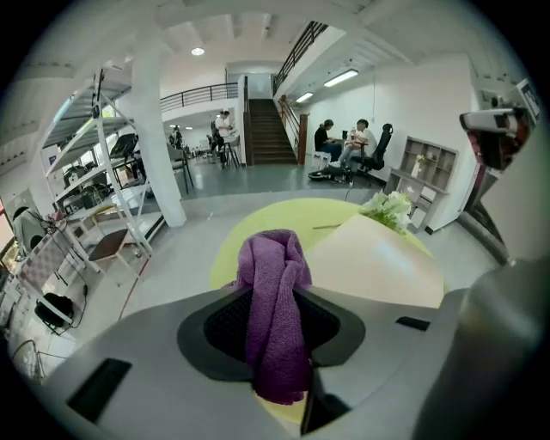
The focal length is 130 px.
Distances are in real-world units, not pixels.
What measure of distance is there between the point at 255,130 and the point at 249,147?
1.358 metres

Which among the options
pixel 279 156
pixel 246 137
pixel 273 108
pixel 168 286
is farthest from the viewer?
pixel 273 108

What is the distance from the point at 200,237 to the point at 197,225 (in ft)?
0.850

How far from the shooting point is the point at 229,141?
267.6 cm

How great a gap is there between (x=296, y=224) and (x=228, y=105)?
6.893 metres

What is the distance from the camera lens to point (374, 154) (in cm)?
173.9

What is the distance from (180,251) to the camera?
1.147 m

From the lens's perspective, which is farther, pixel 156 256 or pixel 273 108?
pixel 273 108

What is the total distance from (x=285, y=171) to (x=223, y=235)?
6.027ft

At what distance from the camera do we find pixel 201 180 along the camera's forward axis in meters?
2.170

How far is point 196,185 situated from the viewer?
1936 millimetres

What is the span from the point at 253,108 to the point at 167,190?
513.9cm

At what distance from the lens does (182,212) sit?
59.36 inches

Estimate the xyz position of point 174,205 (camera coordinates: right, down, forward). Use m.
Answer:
(-1.203, -0.181, 1.371)

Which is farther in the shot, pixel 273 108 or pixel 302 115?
pixel 273 108

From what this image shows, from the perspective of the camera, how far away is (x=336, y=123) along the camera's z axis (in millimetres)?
2965

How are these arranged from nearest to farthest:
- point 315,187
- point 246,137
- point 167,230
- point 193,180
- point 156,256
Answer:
point 156,256
point 167,230
point 315,187
point 193,180
point 246,137

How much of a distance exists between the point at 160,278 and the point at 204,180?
69.79 inches

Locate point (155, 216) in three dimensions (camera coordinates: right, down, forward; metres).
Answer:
(-1.575, -0.058, 1.401)

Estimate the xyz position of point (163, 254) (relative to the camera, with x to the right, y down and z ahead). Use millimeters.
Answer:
(-1125, 358, 1083)

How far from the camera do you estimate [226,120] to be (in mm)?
2918

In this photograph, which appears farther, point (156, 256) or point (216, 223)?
point (216, 223)

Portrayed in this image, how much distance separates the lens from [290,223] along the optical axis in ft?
1.236
